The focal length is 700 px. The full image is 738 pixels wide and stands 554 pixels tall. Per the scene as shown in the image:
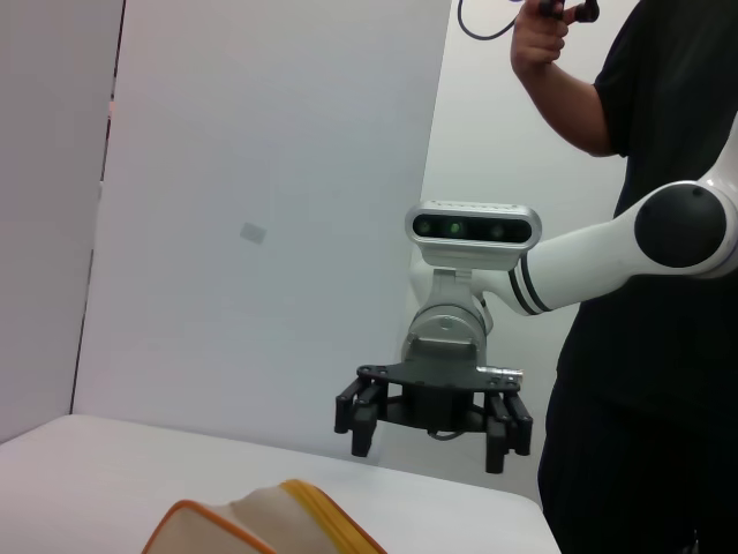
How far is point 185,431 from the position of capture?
34.95 inches

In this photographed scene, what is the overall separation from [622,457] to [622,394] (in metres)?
0.083

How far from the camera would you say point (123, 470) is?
733 mm

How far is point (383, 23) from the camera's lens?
866mm

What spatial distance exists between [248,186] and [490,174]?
38.35 inches

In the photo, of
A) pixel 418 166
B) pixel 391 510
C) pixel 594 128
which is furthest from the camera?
pixel 594 128

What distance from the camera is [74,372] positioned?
893 mm

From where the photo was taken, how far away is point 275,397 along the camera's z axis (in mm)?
883

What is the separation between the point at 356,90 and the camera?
2.853 feet

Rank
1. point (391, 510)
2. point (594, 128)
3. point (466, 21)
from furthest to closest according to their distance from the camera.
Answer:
1. point (466, 21)
2. point (594, 128)
3. point (391, 510)

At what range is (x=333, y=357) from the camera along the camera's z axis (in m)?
0.879

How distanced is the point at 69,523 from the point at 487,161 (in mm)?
1353

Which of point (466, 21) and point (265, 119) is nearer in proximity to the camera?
point (265, 119)

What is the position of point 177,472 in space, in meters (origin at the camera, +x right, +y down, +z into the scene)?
(-0.195, 0.203, 0.747)

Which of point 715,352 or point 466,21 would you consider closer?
point 715,352

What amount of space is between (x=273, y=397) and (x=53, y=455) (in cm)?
25.7

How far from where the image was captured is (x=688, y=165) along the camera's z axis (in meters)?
0.844

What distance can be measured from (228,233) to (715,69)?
1.997 ft

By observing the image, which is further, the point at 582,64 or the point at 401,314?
the point at 582,64

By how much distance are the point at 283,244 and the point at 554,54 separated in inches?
16.72

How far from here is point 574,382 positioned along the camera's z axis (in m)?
0.998

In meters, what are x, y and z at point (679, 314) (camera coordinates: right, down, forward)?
(0.384, 0.041, 0.854)

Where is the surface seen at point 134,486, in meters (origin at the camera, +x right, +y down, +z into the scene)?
(-0.223, 0.203, 0.696)
